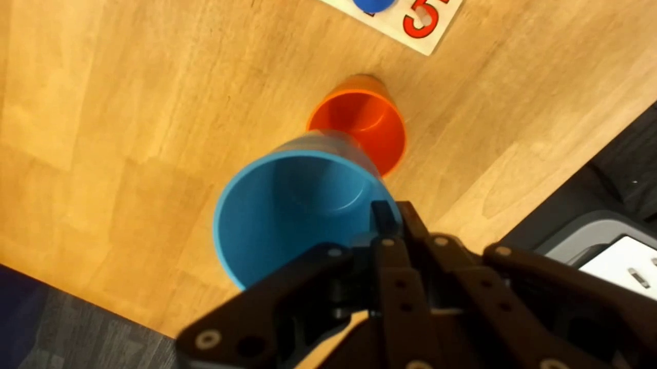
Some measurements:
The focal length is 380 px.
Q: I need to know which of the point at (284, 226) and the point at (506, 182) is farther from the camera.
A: point at (506, 182)
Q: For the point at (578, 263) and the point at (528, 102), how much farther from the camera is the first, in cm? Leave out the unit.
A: 41.5
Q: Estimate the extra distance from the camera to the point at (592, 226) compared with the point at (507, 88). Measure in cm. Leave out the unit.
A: 37.6
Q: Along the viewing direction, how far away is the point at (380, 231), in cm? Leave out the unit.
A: 14.3
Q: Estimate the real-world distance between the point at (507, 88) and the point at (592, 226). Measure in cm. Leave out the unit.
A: 52.9
